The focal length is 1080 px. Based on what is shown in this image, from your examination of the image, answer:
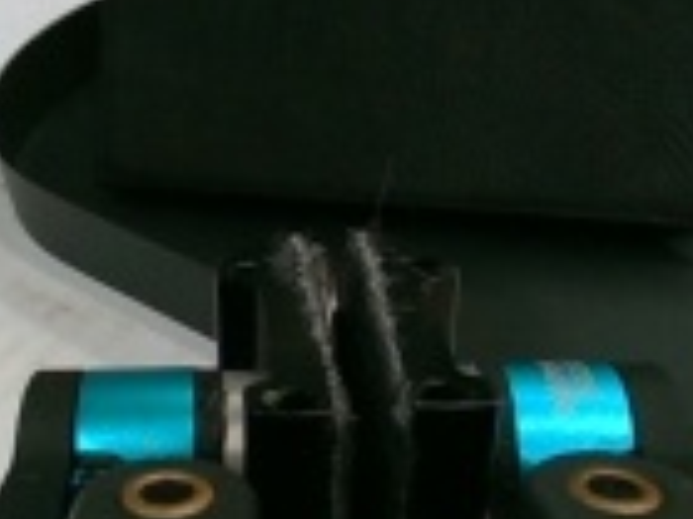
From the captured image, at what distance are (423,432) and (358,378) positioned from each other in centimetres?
1.2

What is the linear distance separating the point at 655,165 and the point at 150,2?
158mm

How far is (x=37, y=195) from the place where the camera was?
12.46 inches

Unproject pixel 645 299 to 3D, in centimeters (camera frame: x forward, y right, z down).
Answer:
(29.8, 7.9, 1.1)

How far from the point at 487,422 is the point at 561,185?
234 millimetres

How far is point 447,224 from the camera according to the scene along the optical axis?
0.331 meters

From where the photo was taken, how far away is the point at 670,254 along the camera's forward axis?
31.1cm

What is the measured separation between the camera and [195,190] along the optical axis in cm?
34.2

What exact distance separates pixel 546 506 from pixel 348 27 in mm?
262

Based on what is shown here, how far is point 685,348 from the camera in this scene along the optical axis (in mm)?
282

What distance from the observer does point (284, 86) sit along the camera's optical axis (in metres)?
0.329

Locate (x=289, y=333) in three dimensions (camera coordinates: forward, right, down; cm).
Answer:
(9.7, -0.5, 0.7)

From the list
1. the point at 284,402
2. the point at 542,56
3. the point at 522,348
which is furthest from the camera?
the point at 542,56

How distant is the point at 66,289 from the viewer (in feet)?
1.056

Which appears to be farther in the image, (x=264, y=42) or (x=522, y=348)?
(x=264, y=42)

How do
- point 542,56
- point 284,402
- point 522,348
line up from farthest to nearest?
point 542,56
point 522,348
point 284,402

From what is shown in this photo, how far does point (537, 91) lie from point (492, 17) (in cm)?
2.4

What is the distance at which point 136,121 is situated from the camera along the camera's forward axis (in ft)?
1.128

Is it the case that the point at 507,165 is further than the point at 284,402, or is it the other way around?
the point at 507,165

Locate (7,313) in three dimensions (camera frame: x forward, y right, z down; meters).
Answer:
(0.315, -0.102, 0.016)

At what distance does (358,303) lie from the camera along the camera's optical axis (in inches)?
3.99
